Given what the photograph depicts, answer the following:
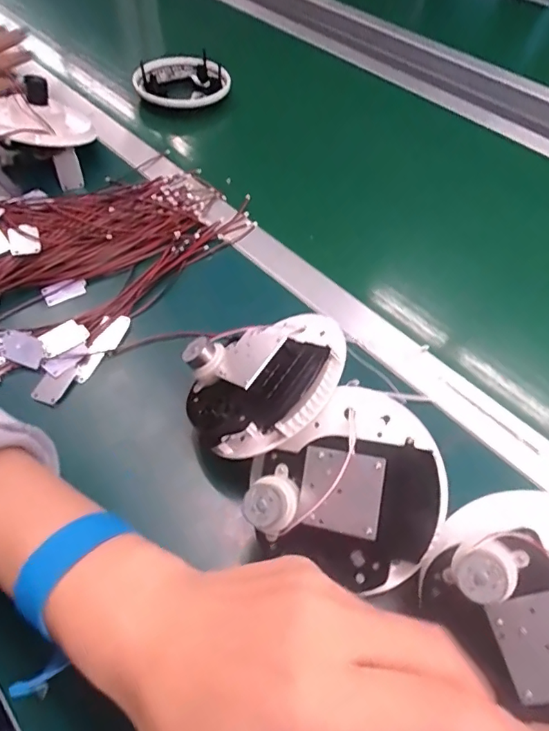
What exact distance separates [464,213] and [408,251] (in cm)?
15.1

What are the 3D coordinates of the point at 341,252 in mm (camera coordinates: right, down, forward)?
(163, -273, 1180)

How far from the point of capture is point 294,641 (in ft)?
0.48

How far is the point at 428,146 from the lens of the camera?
1.01 m

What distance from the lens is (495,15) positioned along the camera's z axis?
1247mm

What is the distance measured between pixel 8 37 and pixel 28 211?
313mm

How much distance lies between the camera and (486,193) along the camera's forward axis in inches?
41.58

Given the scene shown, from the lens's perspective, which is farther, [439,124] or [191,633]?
[439,124]

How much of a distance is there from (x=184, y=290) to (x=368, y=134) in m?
0.68

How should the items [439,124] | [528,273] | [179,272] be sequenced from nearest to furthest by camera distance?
[179,272] → [439,124] → [528,273]

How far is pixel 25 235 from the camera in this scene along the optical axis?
17.70 inches

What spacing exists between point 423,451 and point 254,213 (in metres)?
0.81

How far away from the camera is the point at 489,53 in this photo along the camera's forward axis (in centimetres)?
134.3

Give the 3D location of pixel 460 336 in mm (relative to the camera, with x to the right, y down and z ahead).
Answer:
(476, -75, 1249)

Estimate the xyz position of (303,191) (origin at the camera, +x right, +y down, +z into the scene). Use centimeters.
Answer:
(6.0, -35.6, 100.0)

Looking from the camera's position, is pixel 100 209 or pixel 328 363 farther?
pixel 100 209

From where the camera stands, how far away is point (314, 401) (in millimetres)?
314

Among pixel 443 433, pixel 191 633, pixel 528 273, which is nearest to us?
pixel 191 633

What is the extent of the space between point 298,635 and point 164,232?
0.43 metres

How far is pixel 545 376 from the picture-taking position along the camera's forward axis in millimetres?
1176

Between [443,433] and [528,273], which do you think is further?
[528,273]

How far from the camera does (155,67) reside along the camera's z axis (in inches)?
26.98

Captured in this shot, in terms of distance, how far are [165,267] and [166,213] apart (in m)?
0.07
